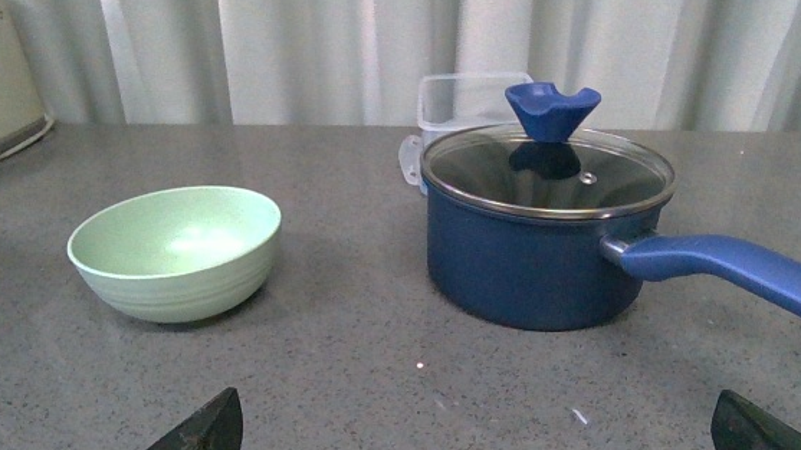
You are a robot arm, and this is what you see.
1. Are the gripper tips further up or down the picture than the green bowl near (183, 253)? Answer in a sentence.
The gripper tips are further down in the picture.
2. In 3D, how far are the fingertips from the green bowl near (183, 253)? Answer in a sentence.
The green bowl is located 39.2 centimetres from the end effector's fingertips.
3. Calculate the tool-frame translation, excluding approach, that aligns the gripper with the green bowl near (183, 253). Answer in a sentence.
In the gripper's frame, pointing the fingers straight at the green bowl near (183, 253) calls for a shift of 19.1 centimetres to the left and 13.6 centimetres down.
